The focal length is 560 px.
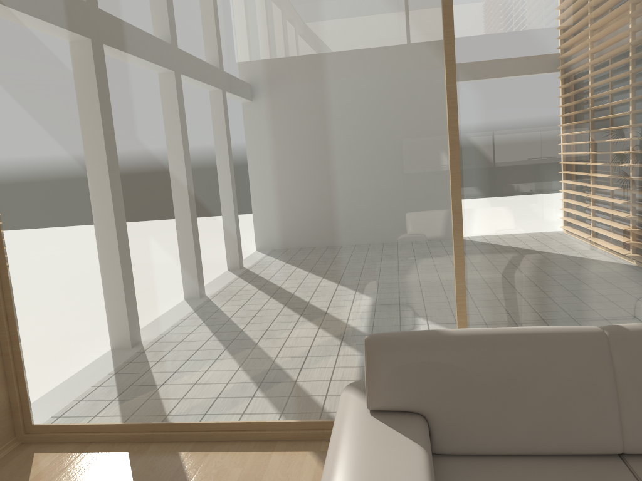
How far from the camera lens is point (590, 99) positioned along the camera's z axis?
104 inches

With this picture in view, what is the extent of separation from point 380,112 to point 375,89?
0.11 m

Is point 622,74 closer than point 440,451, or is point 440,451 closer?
point 440,451

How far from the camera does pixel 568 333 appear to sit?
2.05m

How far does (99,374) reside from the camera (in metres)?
3.24

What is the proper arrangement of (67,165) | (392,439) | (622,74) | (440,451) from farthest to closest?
(67,165)
(622,74)
(440,451)
(392,439)

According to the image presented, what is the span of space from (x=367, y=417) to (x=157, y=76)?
2.04 meters

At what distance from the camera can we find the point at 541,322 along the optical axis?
2840 mm

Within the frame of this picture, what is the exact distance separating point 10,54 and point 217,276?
165 cm

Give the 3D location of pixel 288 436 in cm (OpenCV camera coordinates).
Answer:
(-18, 110, 312)

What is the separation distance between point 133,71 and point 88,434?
2.11 m

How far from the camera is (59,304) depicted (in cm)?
321

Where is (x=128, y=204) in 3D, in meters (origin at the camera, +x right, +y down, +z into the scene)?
(-1.06, -0.20, 3.06)

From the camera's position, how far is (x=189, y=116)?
2944mm

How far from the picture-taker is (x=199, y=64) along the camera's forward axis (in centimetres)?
290

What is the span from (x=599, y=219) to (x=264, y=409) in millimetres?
2033

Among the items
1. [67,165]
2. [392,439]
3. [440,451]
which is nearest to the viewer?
[392,439]

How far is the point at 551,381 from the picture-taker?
1998 mm

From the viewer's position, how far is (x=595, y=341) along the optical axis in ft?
6.62

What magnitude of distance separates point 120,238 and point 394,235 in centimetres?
151

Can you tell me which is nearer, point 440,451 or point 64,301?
point 440,451

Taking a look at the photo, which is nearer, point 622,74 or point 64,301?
point 622,74

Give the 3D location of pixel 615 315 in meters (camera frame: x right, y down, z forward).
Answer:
(1.48, 0.38, 2.79)
